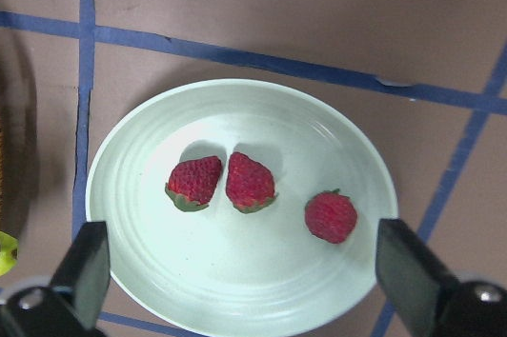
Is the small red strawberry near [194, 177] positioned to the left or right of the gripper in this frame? Left, no doubt.
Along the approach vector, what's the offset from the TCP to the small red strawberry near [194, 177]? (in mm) 107 mm in the pointing direction.
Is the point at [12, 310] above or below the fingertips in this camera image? In the camera image, the point at [12, 310] is below the fingertips.
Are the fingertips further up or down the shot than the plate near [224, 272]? The fingertips are further up in the shot.
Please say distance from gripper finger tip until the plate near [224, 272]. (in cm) I estimate 18.0 cm.
